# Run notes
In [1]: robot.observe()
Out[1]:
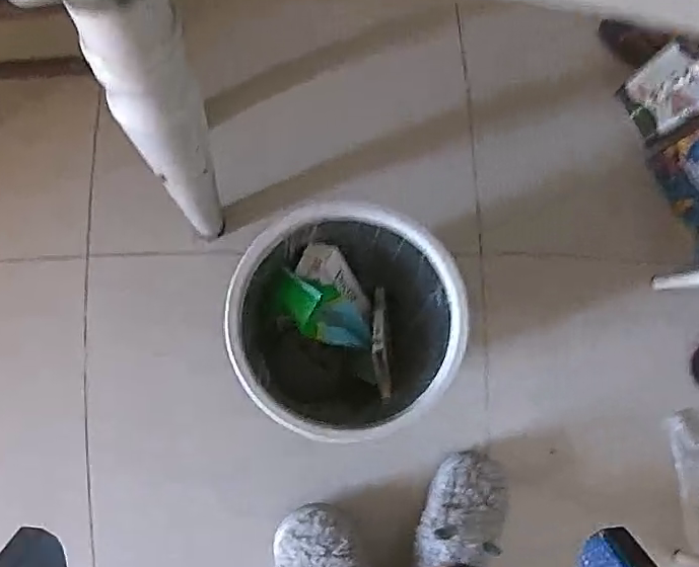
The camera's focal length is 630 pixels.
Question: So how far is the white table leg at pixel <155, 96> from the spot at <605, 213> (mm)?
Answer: 808 mm

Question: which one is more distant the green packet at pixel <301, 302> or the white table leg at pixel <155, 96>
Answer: The green packet

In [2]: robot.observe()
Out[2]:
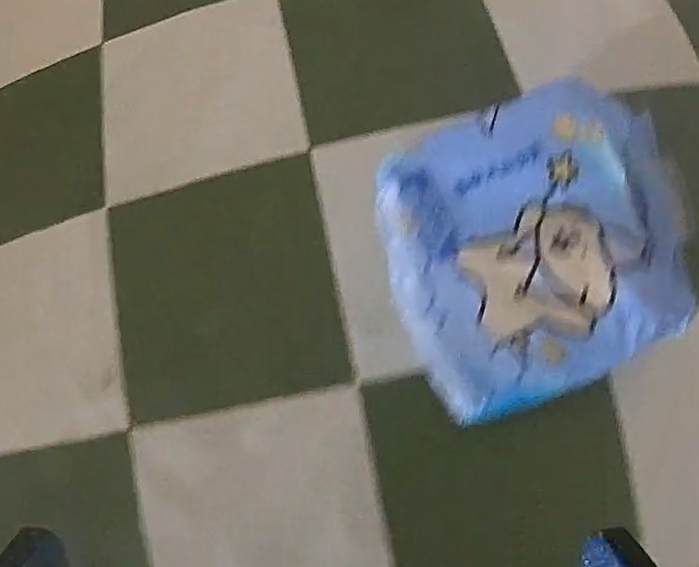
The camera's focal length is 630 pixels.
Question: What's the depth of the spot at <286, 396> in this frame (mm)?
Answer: 184 mm

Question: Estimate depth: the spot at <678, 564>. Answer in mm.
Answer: 156 mm

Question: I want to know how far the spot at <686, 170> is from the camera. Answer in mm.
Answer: 190 mm

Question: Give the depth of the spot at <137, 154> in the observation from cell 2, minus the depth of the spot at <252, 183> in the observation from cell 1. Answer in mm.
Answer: -708 mm

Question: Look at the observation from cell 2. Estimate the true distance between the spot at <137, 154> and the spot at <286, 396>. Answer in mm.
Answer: 104 mm

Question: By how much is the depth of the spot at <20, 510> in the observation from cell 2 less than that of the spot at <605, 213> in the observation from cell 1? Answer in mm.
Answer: 807 mm

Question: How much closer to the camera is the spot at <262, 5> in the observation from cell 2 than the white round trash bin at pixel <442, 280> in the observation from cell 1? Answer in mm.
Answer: 433 mm

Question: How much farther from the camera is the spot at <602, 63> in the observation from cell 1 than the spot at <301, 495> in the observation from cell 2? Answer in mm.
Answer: 869 mm

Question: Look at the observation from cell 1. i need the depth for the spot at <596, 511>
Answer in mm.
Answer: 901 mm

